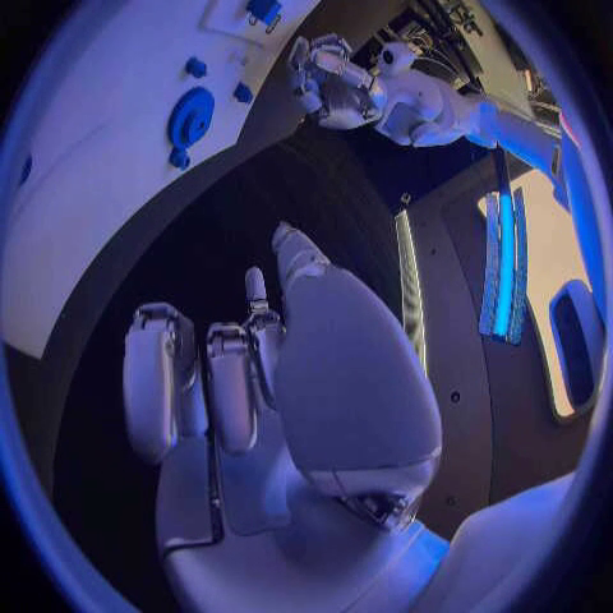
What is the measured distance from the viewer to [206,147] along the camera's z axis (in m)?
0.19

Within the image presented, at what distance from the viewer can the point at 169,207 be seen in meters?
0.21

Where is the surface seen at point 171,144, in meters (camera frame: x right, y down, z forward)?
(-0.145, -0.145, 0.124)

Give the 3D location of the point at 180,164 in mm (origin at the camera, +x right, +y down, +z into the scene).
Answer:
(-142, -135, 144)

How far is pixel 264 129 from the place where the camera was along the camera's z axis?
33.6cm

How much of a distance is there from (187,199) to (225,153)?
104mm

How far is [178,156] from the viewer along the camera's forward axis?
137 millimetres

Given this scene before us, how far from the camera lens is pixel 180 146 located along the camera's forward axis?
5.05 inches

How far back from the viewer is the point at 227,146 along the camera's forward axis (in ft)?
0.80

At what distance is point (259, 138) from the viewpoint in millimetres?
353

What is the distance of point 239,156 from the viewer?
0.33m

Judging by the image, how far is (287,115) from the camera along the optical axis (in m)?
0.38

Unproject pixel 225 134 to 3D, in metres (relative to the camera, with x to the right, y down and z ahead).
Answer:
(-0.125, -0.225, 0.209)
